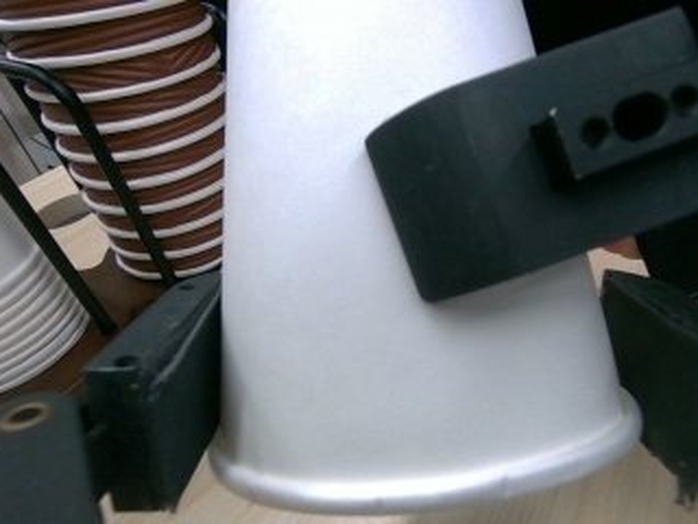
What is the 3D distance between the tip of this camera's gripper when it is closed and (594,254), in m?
0.182

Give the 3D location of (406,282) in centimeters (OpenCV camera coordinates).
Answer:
(0.8, 0.3, 6.4)

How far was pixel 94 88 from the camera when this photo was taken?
19.7cm

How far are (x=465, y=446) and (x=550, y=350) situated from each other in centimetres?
1.8

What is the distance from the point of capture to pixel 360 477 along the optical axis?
0.065 meters

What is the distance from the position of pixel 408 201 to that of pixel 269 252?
0.075 feet

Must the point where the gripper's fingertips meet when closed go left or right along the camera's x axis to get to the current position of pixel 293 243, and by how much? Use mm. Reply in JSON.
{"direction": "left", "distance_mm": 25}

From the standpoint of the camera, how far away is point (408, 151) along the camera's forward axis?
2.46 inches

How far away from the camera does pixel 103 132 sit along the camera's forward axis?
0.674 feet

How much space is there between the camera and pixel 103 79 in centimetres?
19.6

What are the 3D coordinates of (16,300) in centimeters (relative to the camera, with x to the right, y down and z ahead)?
(-14.1, 1.6, 20.7)

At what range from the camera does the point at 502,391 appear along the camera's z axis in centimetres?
6.3

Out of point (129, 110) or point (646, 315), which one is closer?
point (646, 315)

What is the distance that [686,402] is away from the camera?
0.068 metres

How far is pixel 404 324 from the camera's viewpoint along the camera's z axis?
64mm

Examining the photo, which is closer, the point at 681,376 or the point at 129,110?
the point at 681,376

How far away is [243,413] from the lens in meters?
0.076

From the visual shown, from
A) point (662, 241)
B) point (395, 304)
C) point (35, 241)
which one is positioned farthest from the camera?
point (35, 241)

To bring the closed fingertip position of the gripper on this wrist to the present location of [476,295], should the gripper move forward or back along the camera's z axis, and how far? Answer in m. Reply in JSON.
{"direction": "back", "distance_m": 0.049}

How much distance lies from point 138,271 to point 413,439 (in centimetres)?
23.3

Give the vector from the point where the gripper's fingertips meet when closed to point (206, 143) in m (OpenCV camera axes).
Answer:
(-0.085, -0.063, 0.117)

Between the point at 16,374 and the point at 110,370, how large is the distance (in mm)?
194

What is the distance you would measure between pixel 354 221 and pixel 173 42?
0.575 feet

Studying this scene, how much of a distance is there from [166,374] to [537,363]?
0.052 metres

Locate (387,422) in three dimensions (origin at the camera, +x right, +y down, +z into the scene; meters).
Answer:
(0.005, 0.022, 0.064)

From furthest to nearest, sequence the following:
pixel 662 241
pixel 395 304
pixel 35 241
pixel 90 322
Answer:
1. pixel 90 322
2. pixel 35 241
3. pixel 662 241
4. pixel 395 304
